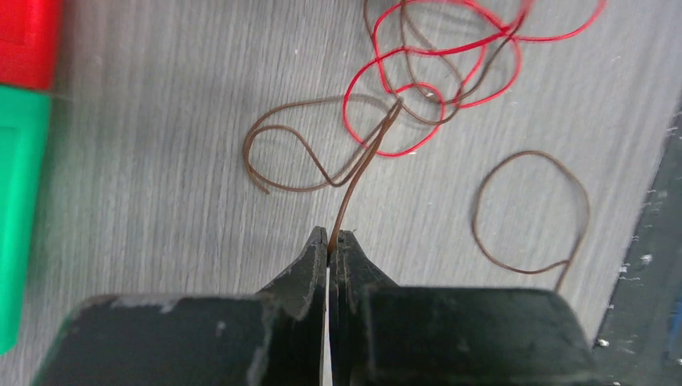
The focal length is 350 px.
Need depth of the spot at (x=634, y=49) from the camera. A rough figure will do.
It's 22 centimeters away.
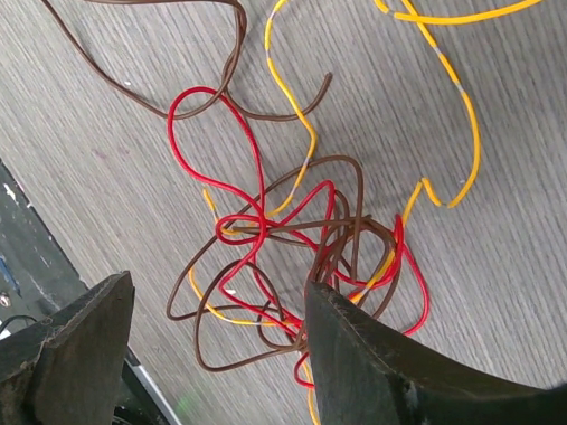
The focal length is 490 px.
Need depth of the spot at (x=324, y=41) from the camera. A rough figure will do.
It's 17 centimeters away.
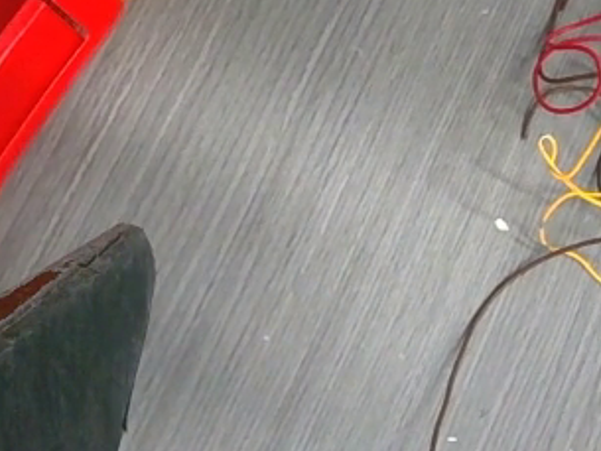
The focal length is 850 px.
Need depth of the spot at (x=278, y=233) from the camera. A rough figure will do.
It's 31 centimeters away.
